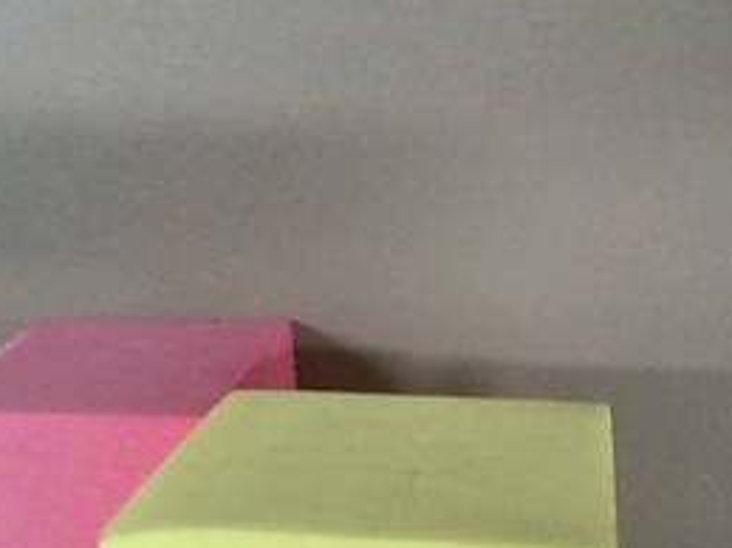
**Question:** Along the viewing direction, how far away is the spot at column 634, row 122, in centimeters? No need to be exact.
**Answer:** about 23 cm

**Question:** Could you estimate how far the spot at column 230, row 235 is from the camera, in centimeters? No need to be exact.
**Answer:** about 25 cm

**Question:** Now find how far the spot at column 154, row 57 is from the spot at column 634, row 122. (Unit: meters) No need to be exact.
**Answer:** about 0.10 m

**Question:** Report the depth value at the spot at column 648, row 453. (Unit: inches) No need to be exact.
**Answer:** about 10 in

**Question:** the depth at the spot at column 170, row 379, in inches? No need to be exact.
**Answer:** about 8 in

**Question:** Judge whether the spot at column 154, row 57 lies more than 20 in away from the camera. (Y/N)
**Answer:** N

